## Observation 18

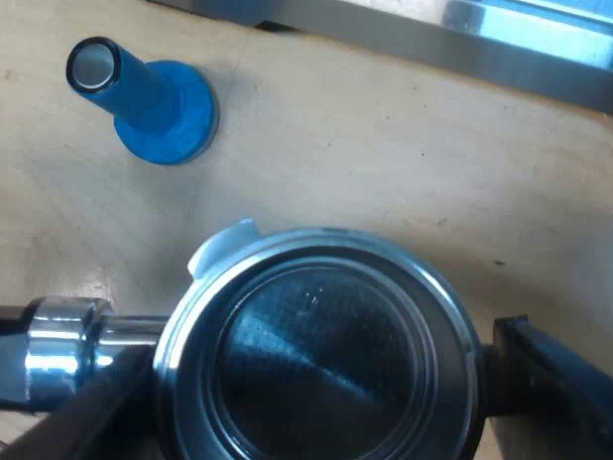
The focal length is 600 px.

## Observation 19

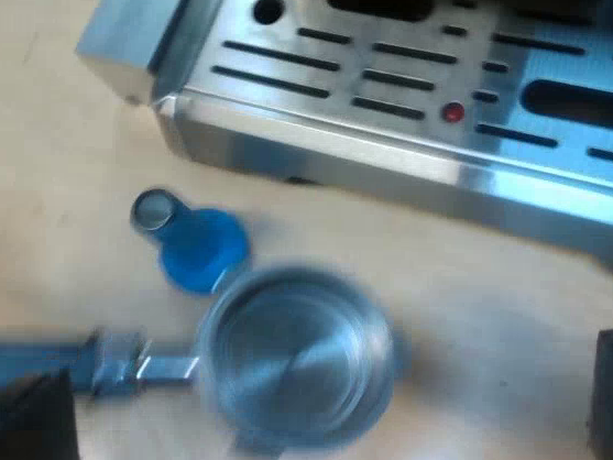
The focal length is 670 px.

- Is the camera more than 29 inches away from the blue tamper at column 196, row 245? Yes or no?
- No.
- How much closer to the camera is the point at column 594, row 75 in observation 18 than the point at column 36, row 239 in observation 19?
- 7.8 inches.
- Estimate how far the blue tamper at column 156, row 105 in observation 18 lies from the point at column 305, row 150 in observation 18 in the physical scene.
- Roughly 2.7 inches.
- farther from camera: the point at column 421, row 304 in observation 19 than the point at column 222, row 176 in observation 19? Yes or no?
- No.
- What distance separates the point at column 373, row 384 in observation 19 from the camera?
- Roughly 10.0 inches.
